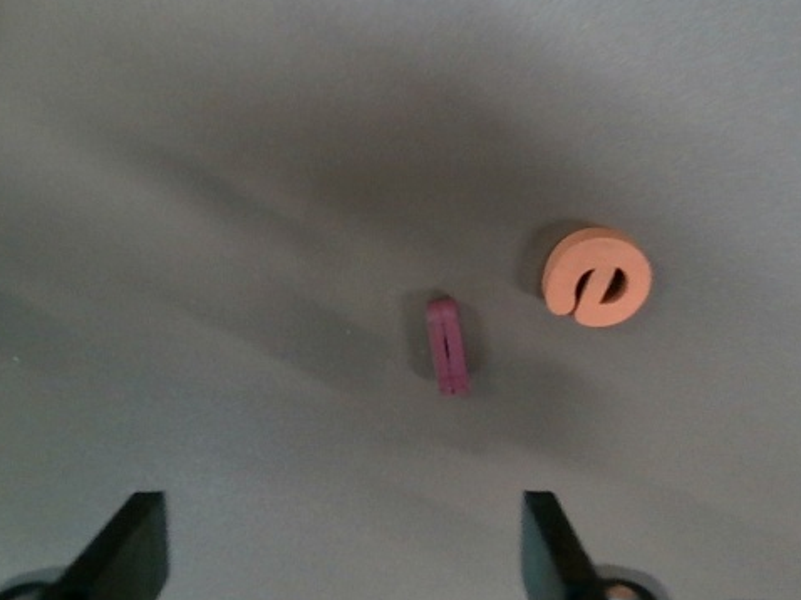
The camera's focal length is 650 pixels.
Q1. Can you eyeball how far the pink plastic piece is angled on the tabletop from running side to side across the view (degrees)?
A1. 80

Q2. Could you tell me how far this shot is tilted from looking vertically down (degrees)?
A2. 26

